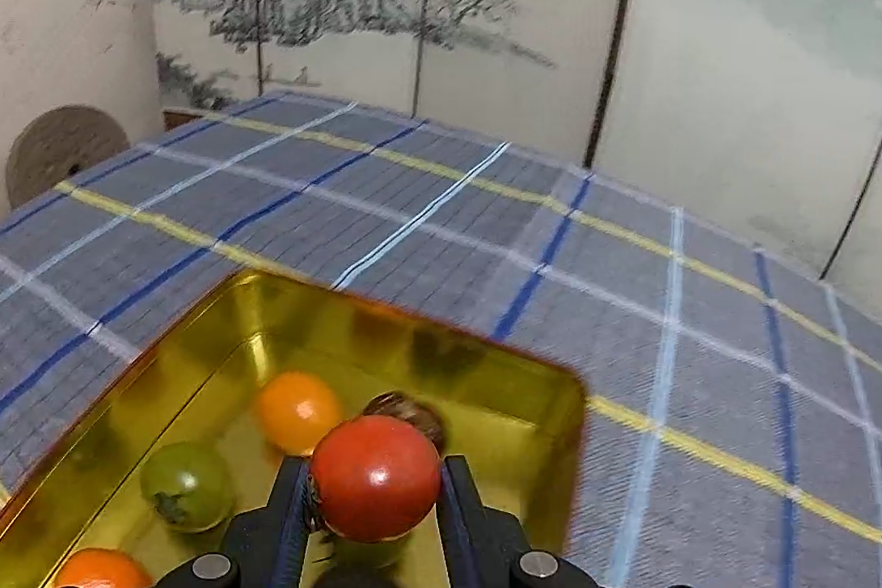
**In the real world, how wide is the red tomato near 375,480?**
approx. 0.030 m

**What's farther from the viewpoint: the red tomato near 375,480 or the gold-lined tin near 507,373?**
the gold-lined tin

